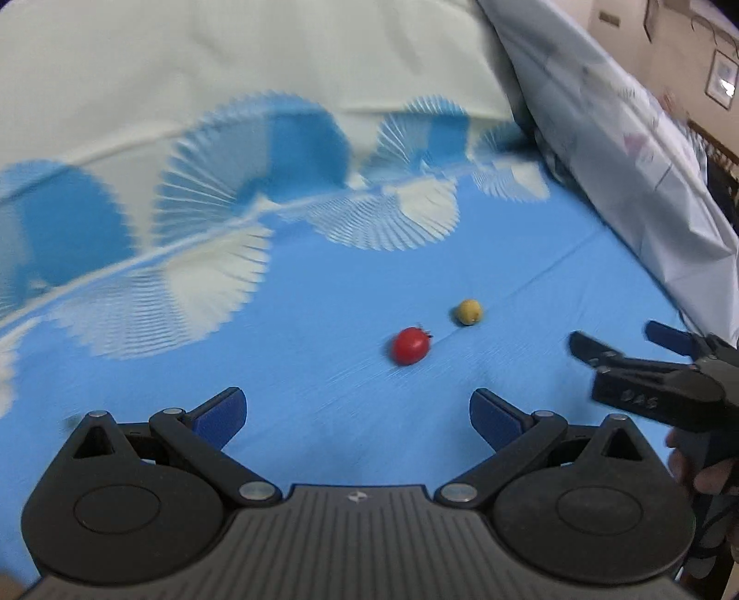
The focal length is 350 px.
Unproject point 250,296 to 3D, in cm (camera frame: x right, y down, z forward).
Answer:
(-10.8, -1.2, 32.2)

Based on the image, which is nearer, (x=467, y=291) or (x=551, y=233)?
(x=467, y=291)

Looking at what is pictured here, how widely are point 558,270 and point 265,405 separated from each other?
41.4 centimetres

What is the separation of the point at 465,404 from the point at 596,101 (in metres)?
0.634

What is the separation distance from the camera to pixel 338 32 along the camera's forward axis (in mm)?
331

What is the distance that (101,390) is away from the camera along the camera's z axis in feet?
0.741

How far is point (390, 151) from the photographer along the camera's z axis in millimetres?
484

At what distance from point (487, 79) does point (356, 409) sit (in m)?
0.628

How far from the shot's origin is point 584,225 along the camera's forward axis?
532 mm

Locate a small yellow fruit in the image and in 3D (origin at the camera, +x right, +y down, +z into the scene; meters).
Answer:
(469, 312), at (0.106, 0.004, 0.327)

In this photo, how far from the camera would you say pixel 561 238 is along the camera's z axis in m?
0.484

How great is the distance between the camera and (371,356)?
0.975 feet

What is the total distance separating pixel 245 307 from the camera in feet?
1.024

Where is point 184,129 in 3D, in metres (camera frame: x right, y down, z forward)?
(-0.188, -0.190, 0.295)

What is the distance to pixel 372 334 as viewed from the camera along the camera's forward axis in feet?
1.028

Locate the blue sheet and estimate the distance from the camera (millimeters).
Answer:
[323, 299], 333 millimeters

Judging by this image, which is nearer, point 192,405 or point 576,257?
point 192,405

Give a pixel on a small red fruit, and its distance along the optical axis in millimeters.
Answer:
[409,345], 287 millimeters

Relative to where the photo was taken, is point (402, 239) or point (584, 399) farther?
point (402, 239)

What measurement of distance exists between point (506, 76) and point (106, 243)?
0.756 m
